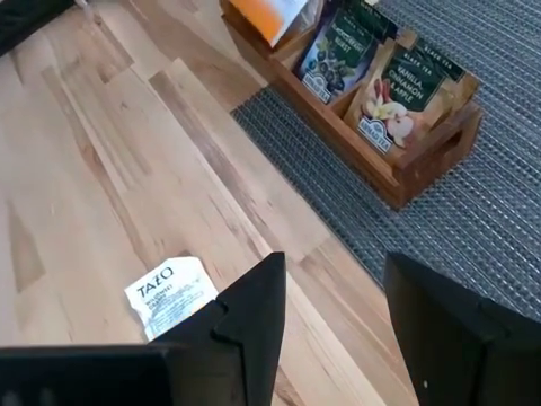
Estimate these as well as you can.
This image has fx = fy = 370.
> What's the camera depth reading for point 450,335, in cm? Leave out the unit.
6.5
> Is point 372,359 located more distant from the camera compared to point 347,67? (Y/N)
N
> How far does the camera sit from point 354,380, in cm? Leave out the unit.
23.9
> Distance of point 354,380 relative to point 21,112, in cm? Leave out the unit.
48.0
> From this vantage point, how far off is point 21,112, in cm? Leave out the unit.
46.9
